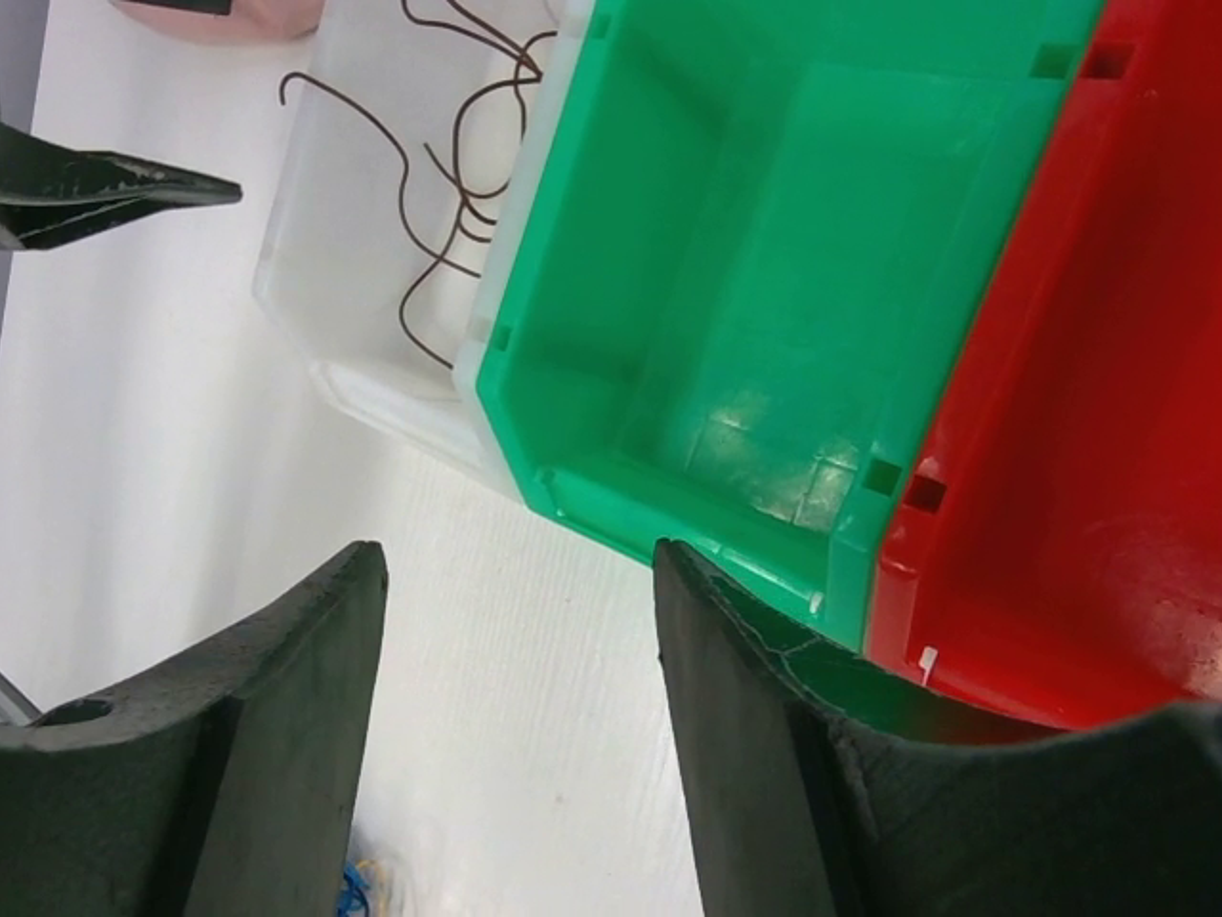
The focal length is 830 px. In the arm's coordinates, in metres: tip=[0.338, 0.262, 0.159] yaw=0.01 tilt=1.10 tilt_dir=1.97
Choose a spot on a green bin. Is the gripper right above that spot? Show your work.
Green bin: at (789, 249)
Where the gripper would land: (748, 544)
Error right in the picture ~ 0.005 m
Error up in the picture ~ 0.096 m
Picture right, in the arm's axes = (cos(yaw), sin(yaw)) = (cos(0.01), sin(0.01)) = (1.000, 0.010)
Picture up, in the arm's axes = (-sin(yaw), cos(yaw)) = (-0.010, 1.000)
Move = error right * picture right + error up * picture up = 0.005 * (1.000, 0.010) + 0.096 * (-0.010, 1.000) = (0.004, 0.096) m
Goal = tip + move = (0.338, 0.262) + (0.004, 0.096) = (0.342, 0.358) m
Distance to move = sqrt(0.004**2 + 0.096**2) = 0.096 m
Lined up (within 0.02 m)? 0.096 >= 0.02, so no
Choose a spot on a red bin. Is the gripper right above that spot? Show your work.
Red bin: at (1169, 383)
Where the gripper would land: (748, 544)
Error right in the picture ~ 0.101 m
Error up in the picture ~ 0.041 m
Picture right, in the arm's axes = (cos(yaw), sin(yaw)) = (cos(0.01), sin(0.01)) = (1.000, 0.010)
Picture up, in the arm's axes = (-sin(yaw), cos(yaw)) = (-0.010, 1.000)
Move = error right * picture right + error up * picture up = 0.101 * (1.000, 0.010) + 0.041 * (-0.010, 1.000) = (0.101, 0.042) m
Goal = tip + move = (0.338, 0.262) + (0.101, 0.042) = (0.439, 0.304) m
Distance to move = sqrt(0.101**2 + 0.042**2) = 0.109 m
Lined up (within 0.02 m)? 0.109 >= 0.02, so no
